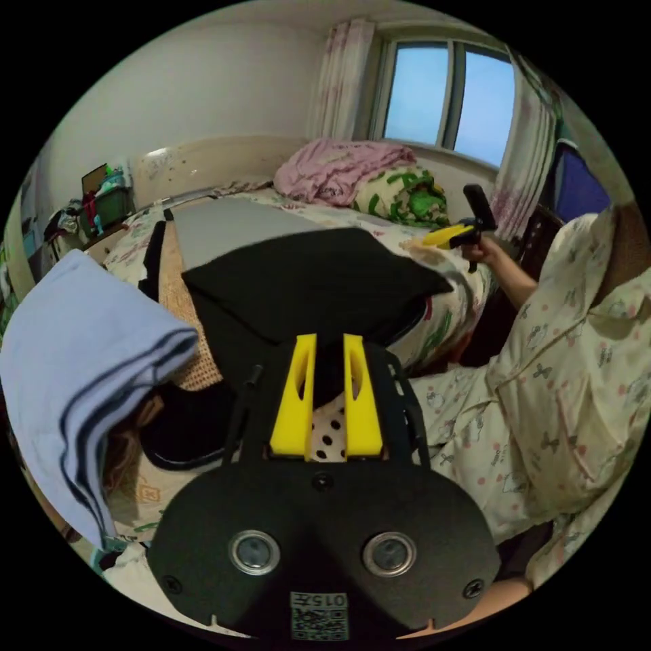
Guess how far point 432,324 is from the lens. Answer: 427 millimetres, roughly.
Point 161,291 or point 293,165: which one is nearer the camera? Answer: It's point 161,291.
What is the distance between the camera and point 319,178? Answer: It's 951 millimetres away.
Could you tell me how far apart point 192,336 and point 159,346 really are? Answer: Best guess: 41 millimetres.
What is the depth separation between point 159,346 and point 288,209, the farther of the two? Answer: About 703 millimetres further away.
distance camera point 192,336 Answer: The camera is 170 millimetres from point 192,336.
What's the 3D distance point 288,209 to point 293,165? Answer: Close to 727 millimetres.
